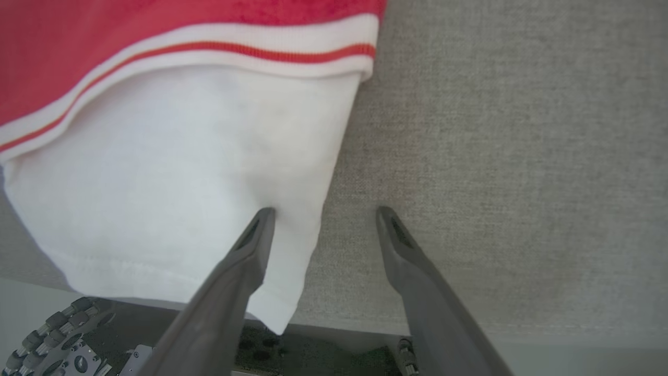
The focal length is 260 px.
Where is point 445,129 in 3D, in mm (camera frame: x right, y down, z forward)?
(39, -20, 90)

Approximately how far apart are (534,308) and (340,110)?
0.373 ft

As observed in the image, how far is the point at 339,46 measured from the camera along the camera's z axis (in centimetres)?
7.5

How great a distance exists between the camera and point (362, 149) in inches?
3.73

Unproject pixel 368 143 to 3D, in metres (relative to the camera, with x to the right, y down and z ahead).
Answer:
(0.013, -0.016, 0.094)

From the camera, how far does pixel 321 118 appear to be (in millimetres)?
85

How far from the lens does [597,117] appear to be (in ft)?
0.275

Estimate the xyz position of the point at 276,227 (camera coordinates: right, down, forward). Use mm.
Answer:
(-23, 17, 105)

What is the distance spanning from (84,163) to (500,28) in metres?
0.168

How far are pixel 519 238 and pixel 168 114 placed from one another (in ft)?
0.457

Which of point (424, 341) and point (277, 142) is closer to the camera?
point (424, 341)

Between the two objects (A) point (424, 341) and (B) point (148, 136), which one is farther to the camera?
(B) point (148, 136)

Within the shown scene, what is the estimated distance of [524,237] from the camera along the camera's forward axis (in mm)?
94

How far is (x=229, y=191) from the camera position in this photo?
101 mm

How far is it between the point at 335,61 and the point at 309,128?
0.022 m

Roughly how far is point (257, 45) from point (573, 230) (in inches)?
5.05

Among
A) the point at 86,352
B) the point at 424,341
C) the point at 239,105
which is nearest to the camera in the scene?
the point at 424,341

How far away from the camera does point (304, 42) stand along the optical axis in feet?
0.252

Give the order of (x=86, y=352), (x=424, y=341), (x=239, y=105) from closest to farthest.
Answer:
1. (x=424, y=341)
2. (x=239, y=105)
3. (x=86, y=352)

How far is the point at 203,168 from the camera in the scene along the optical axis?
10.1 cm

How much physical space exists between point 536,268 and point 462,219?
0.037 metres

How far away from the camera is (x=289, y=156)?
0.302ft
